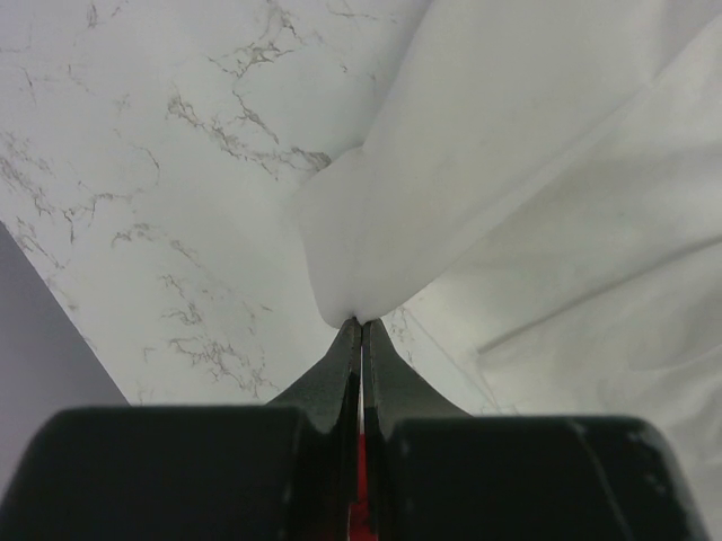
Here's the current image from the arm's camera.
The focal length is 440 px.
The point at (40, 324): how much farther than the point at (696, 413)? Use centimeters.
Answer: Roughly 16.1 centimeters farther from the camera.
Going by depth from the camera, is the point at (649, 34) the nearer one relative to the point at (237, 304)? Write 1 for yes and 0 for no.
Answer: 1
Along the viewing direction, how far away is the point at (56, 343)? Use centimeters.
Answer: Its depth is about 37.3 centimeters.
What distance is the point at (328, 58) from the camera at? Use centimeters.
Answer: About 21.9 centimeters from the camera.
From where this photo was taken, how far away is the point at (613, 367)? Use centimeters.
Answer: It's 21.6 centimeters away.
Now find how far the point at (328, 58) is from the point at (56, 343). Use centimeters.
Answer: Approximately 33.4 centimeters.
